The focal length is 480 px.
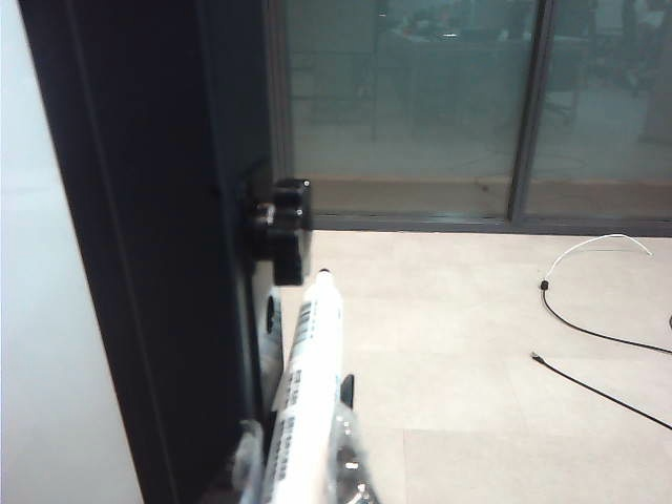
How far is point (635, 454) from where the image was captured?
3.634 feet

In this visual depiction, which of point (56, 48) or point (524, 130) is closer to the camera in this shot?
point (56, 48)

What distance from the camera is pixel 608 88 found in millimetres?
1871

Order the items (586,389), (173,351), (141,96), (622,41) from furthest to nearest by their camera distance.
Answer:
(622,41)
(586,389)
(173,351)
(141,96)

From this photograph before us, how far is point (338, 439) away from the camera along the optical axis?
10.5 cm

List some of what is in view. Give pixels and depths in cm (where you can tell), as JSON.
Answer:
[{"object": "thin black cable", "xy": [591, 389]}, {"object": "black knob-like fitting", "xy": [285, 232], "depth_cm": 9.1}, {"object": "white cable", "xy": [618, 235]}, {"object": "whiteboard", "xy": [42, 316]}, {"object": "pen", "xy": [307, 394], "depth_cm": 11.3}, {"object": "tan floor", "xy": [473, 348], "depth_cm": 146.6}]

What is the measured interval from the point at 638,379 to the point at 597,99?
1.117 meters

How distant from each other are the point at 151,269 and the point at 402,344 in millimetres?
1442

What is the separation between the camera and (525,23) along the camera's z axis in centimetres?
178.1

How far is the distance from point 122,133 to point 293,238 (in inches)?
1.33

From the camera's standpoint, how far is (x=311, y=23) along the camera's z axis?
179.6cm

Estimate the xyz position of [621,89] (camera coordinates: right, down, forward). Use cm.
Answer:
(109.0, -62.8, 187.2)

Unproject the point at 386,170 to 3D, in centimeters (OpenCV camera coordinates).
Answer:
(19.2, -34.1, 203.6)

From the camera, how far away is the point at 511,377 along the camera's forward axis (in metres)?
1.347

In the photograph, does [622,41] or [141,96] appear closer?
[141,96]

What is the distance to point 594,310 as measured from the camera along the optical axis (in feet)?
5.453

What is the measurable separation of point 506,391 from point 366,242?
0.986 metres

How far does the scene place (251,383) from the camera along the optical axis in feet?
0.327
